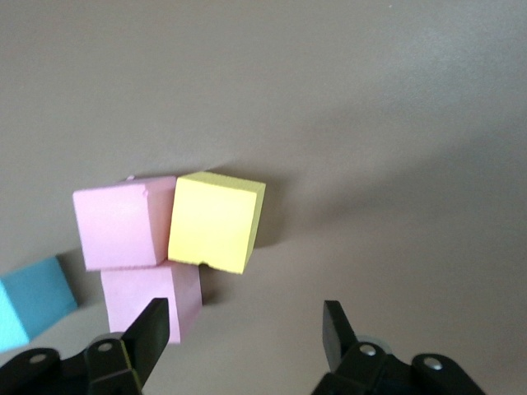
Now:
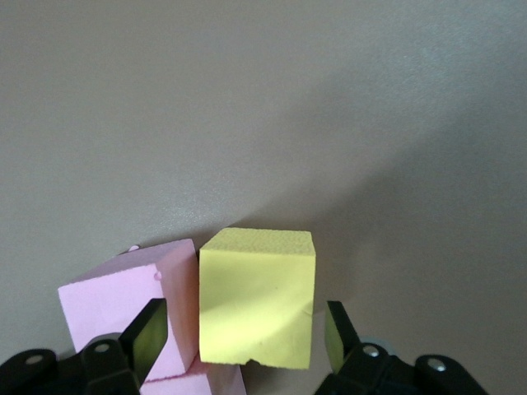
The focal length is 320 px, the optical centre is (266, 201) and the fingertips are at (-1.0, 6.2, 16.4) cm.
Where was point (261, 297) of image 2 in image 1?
[215, 217]
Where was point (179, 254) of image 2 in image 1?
[163, 184]
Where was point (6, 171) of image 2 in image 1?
[35, 104]
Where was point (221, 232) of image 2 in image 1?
[198, 173]
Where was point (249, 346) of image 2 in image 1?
[203, 251]
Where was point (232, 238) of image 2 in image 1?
[204, 176]
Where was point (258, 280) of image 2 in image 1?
[215, 205]
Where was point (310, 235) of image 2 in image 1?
[264, 185]
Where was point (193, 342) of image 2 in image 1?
[164, 248]
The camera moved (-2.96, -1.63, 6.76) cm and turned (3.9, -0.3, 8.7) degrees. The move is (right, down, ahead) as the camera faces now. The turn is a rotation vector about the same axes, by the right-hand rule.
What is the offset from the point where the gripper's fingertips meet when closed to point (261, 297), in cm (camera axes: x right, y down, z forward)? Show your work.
Same point in image 1: (215, 217)
Lens distortion: small
Without the rotation = (215, 217) rotated by (-3.9, 0.3, -8.7) degrees = (221, 246)
Parallax in y = 246 - 297 = -51 px
Pixels from centre = 246 - 201 = 45 px
Depth = (focal length · move down - pixels from centre · move ahead) / parallax = (320 · (-1.63) - 45 · 6.76) / (-51) = (-521.6 - 304.2) / (-51) = -825.8 / (-51) = 16.2 cm
Right of the camera = (x - centre x) · depth / focal length = (261 - 266) · 16.2 / 320 = -0.3 cm
Down from the camera = (y - centre y) · depth / focal length = (297 - 201) · 16.2 / 320 = 4.9 cm
Offset = (right, down, depth) - fingertips = (-0.3, 4.9, 16.2) - (-1.0, 6.2, 16.4) = (0.7, -1.3, -0.2) cm
Between the fingers? maybe
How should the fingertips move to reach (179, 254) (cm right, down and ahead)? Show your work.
Same point in image 1: (163, 184)
Lens distortion: small
Without the rotation = (163, 184) rotated by (-3.9, 0.3, -8.7) degrees = (165, 221)
Parallax in y = 221 - 254 = -33 px
Pixels from centre = 221 - 201 = 20 px
Depth = (focal length · move down - pixels from centre · move ahead) / parallax = (320 · (-1.63) - 20 · 6.76) / (-33) = (-521.6 - 135.2) / (-33) = -656.8 / (-33) = 19.9 cm
Right of the camera = (x - centre x) · depth / focal length = (179 - 266) · 19.9 / 320 = -5.4 cm
Down from the camera = (y - centre y) · depth / focal length = (254 - 201) · 19.9 / 320 = 3.3 cm
Offset = (right, down, depth) - fingertips = (-5.4, 3.3, 19.9) - (-1.0, 6.2, 16.4) = (-4.4, -2.9, 3.5) cm
Between the fingers? no
